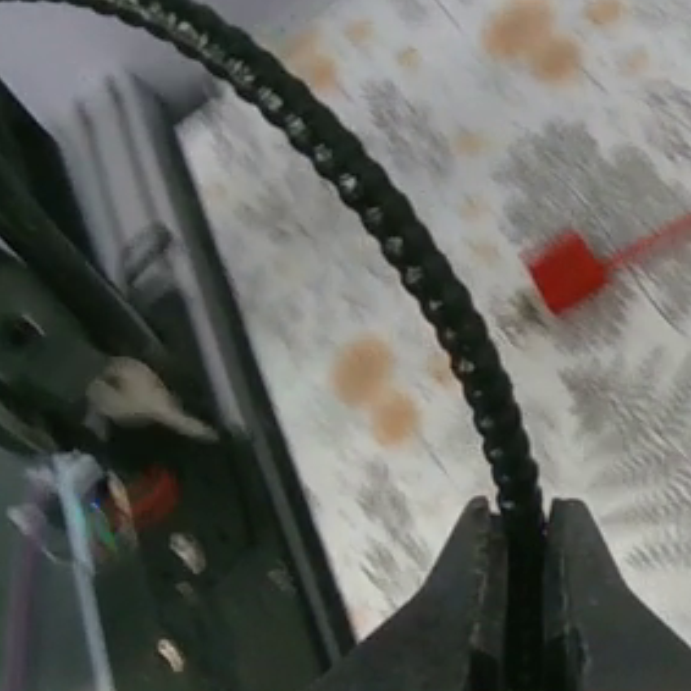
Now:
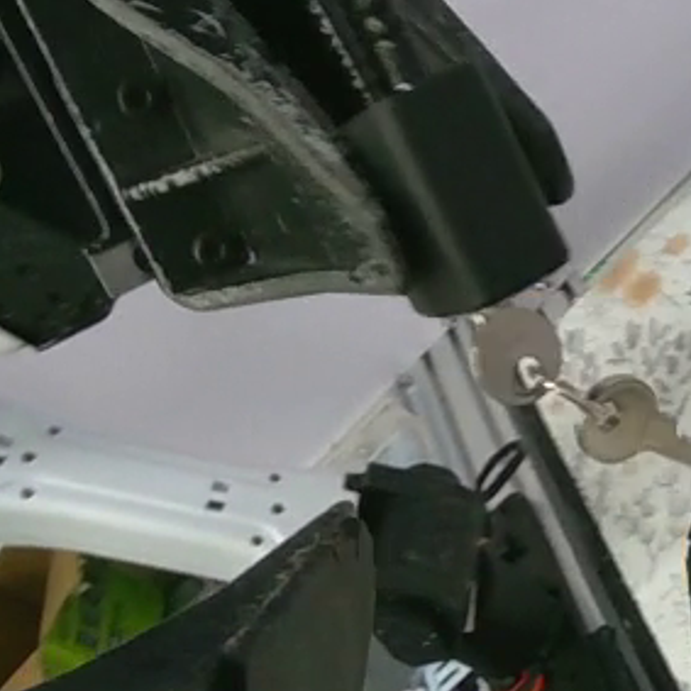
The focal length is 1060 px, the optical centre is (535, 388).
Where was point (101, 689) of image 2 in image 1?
on the gripper
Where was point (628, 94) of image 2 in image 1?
out of view
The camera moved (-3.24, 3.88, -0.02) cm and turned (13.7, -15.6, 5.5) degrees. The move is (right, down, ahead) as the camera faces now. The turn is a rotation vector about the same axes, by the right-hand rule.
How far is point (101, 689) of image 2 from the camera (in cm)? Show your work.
Same point in image 1: it moves with the camera, so can't triangulate
Depth by eye: about 8.1 cm
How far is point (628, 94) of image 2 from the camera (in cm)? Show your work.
Same point in image 1: out of view, so can't triangulate
Depth by eye: about 78.0 cm
